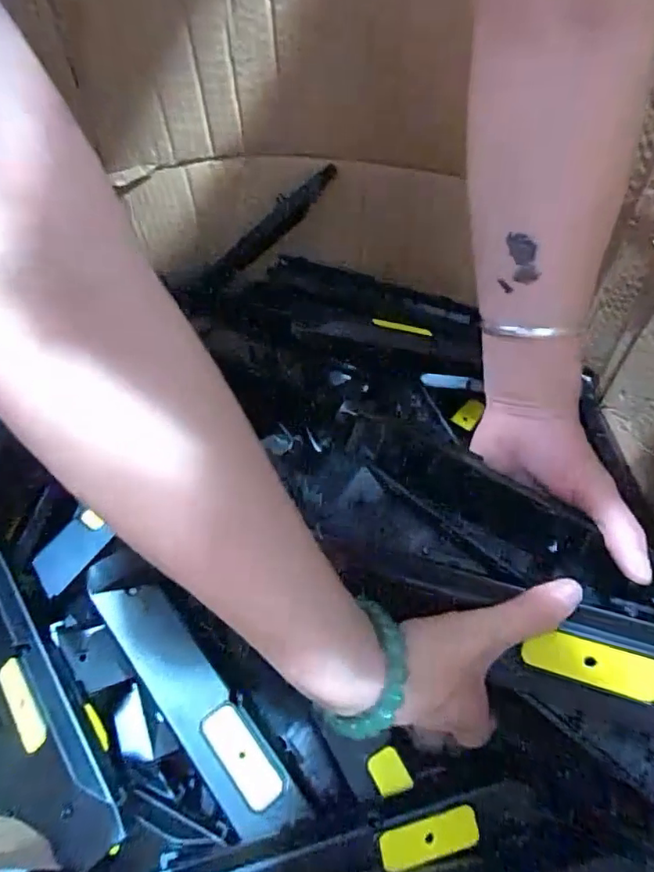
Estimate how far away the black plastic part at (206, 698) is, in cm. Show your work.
Edges: (106, 557), (279, 830)
Actual size ≈ 22.3 cm
Apparent size = √((279 − 106)² + (830 − 557)²) = 323 px
Focal length ≈ 550 px
Depth = focal length × actual size / apparent size = 550 × 22.3 / 323 = 38.0 cm
